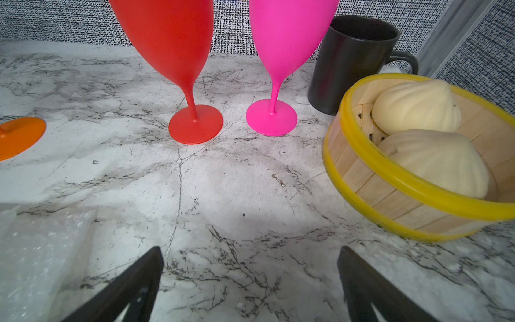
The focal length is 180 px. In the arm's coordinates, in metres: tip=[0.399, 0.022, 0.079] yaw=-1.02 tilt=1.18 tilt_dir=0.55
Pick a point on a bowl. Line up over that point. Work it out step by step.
Bowl: at (414, 208)
Spot straight below the gripper: (250, 281)
Gap right in the picture ~ 0.127 m
Gap up in the picture ~ 0.041 m
Picture right, in the arm's axes = (cos(yaw), sin(yaw)) = (cos(-1.02), sin(-1.02)) = (0.523, -0.852)
Picture up, in the arm's axes = (-sin(yaw), cos(yaw)) = (0.852, 0.523)
Move = gap right * picture right + gap up * picture up = 0.127 * (0.523, -0.852) + 0.041 * (0.852, 0.523) = (0.101, -0.087) m
Goal = tip + move = (0.399, 0.022) + (0.101, -0.087) = (0.500, -0.065) m
Distance to move = sqrt(0.101**2 + (-0.087)**2) = 0.133 m
Lined up before the move (within 0.02 m)? 0.133 >= 0.02, so no
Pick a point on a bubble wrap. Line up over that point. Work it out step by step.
Bubble wrap: at (40, 240)
Spot straight below the gripper: (250, 281)
Gap right in the picture ~ -0.191 m
Gap up in the picture ~ 0.026 m
Picture right, in the arm's axes = (cos(yaw), sin(yaw)) = (cos(-1.02), sin(-1.02)) = (0.523, -0.852)
Picture up, in the arm's axes = (-sin(yaw), cos(yaw)) = (0.852, 0.523)
Move = gap right * picture right + gap up * picture up = -0.191 * (0.523, -0.852) + 0.026 * (0.852, 0.523) = (-0.078, 0.176) m
Goal = tip + move = (0.399, 0.022) + (-0.078, 0.176) = (0.321, 0.198) m
Distance to move = sqrt((-0.078)**2 + 0.176**2) = 0.193 m
Lined up before the move (within 0.02 m)? 0.193 >= 0.02, so no
